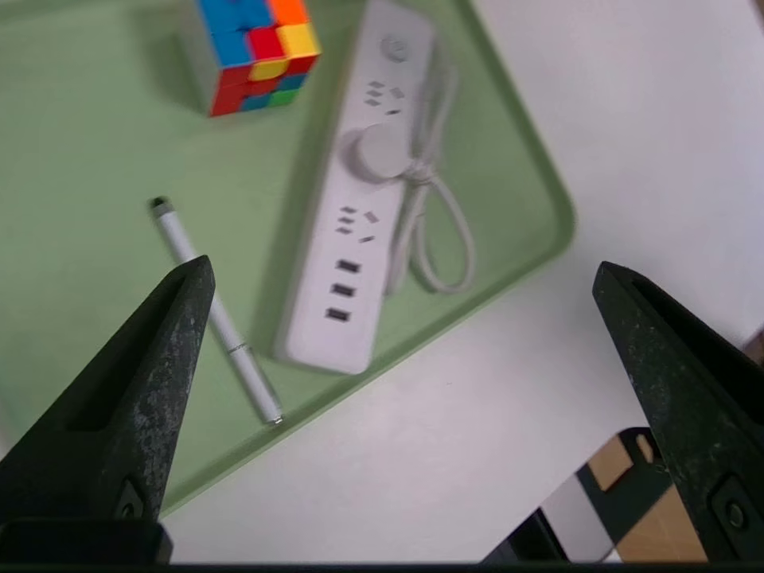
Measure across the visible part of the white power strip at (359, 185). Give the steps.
Physical size ≈ 5.0 cm
Endpoints: (322, 176), (403, 196)
Apparent size = √((403 − 322)² + (196 − 176)²) = 83 px
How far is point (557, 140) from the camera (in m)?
0.416
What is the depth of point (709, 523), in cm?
8.1
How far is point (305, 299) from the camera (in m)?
0.278
